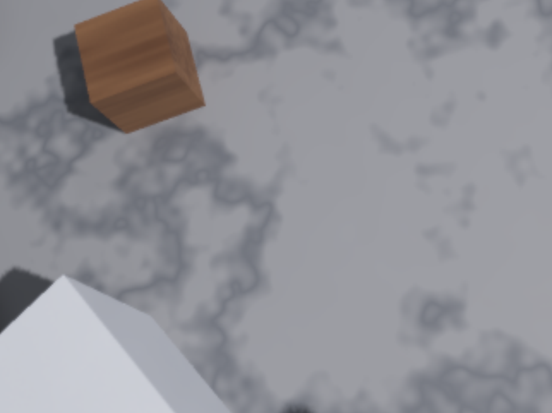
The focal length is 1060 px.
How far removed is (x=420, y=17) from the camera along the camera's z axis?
0.777ft

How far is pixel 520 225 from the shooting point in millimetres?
218

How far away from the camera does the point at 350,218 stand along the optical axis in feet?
0.749

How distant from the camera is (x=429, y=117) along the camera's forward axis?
0.754 ft

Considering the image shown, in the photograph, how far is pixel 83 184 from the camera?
0.248m

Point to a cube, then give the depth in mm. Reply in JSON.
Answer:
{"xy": [139, 64], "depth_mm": 229}

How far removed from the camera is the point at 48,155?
25.2 cm
